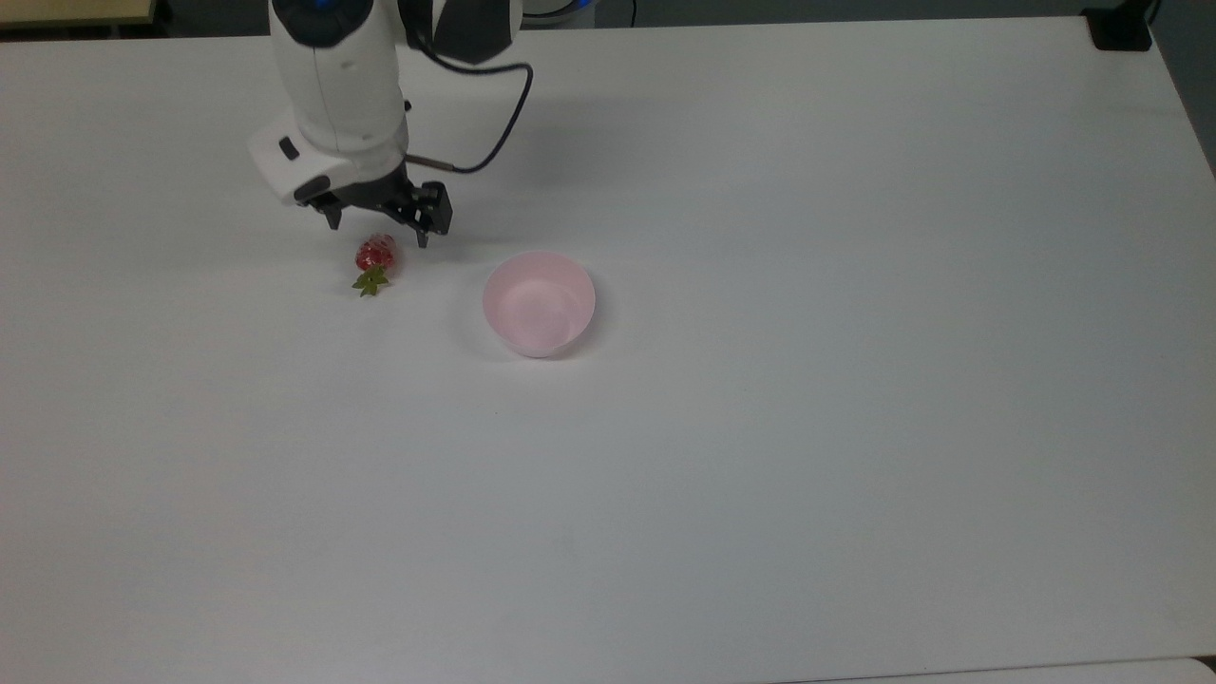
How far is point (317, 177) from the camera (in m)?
0.69
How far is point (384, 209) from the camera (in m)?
0.81
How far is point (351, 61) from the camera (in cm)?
59.2
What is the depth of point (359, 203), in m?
0.78
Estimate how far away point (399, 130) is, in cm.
70.0
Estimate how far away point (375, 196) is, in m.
0.77
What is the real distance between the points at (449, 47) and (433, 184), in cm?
16.6
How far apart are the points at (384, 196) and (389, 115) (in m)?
0.11
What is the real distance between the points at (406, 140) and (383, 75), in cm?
10.7
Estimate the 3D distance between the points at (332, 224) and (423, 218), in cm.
10.3
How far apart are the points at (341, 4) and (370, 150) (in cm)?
13.4
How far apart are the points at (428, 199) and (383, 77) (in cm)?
18.9
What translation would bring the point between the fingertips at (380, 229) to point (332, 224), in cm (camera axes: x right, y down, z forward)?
-4.5, -0.2, -1.8
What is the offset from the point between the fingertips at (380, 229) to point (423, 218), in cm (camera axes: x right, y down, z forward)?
5.5, -0.6, -4.2
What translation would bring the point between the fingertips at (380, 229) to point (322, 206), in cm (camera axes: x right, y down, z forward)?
-4.4, -1.6, -5.3
